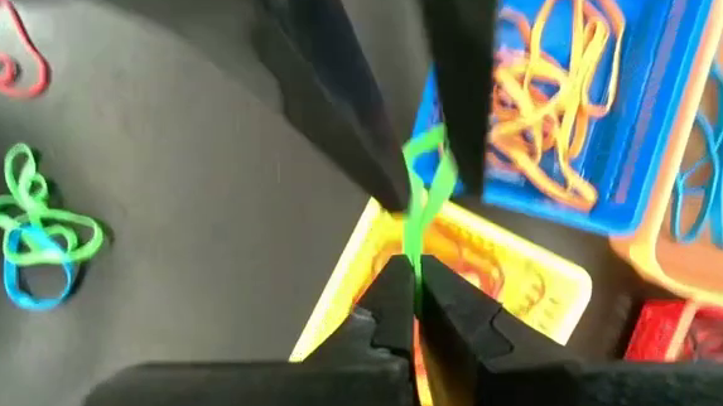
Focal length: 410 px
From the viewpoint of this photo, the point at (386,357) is 6 centimetres away.
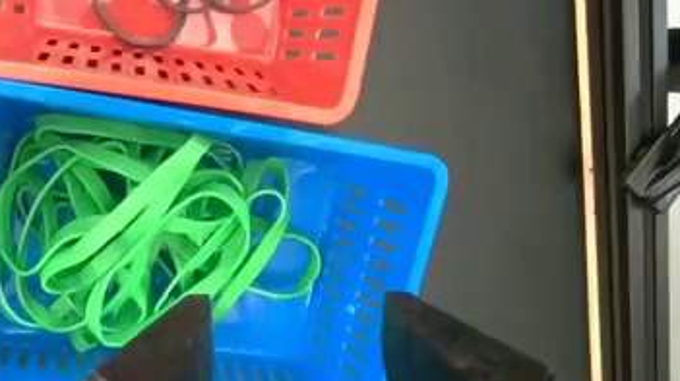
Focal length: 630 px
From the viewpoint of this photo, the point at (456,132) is 28 centimetres away.
